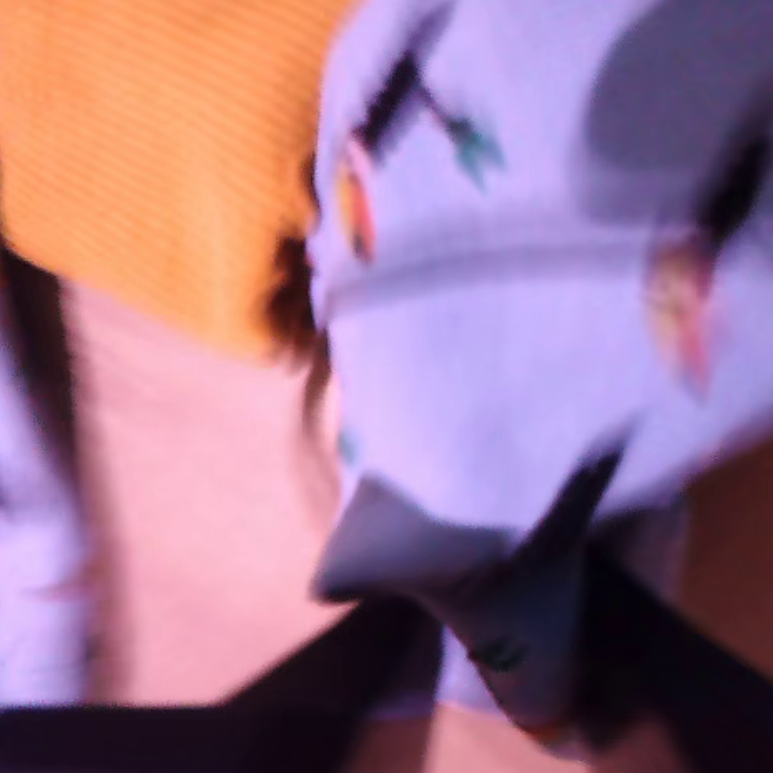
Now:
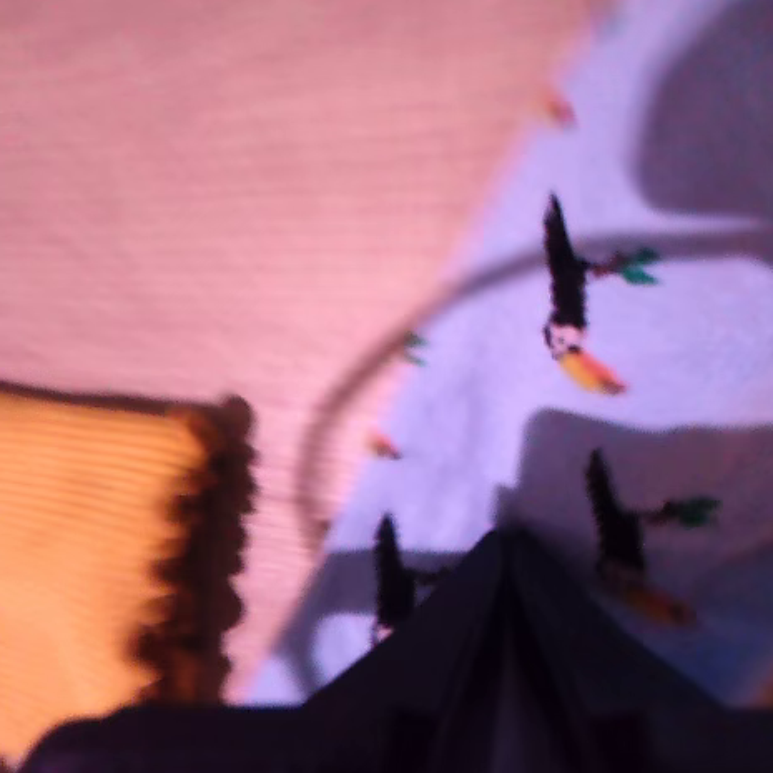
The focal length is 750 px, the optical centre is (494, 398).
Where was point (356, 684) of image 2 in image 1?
on the gripper
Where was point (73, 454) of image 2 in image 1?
out of view
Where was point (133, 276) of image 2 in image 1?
out of view
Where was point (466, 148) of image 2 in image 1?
out of view
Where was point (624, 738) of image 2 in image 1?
on the gripper
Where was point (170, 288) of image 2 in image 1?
out of view
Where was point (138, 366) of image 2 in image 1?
out of view
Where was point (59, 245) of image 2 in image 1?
out of view
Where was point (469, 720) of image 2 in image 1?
on the gripper
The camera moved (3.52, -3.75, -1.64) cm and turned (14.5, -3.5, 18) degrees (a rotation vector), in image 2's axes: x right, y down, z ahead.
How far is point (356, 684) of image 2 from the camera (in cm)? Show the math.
Same point in image 1: it moves with the camera, so can't triangulate
Estimated depth ≈ 8.2 cm
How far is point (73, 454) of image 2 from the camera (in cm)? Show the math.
Same point in image 1: out of view, so can't triangulate
Estimated depth ≈ 14.1 cm
